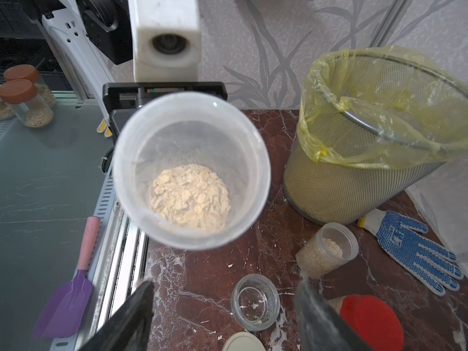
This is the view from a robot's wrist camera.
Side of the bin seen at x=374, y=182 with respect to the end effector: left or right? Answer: Right.
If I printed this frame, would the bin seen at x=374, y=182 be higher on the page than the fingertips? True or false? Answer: True.
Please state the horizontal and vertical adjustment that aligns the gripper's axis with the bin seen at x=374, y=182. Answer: Right: 26.1 centimetres and down: 7.3 centimetres.
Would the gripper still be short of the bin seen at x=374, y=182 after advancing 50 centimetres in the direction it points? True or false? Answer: False.
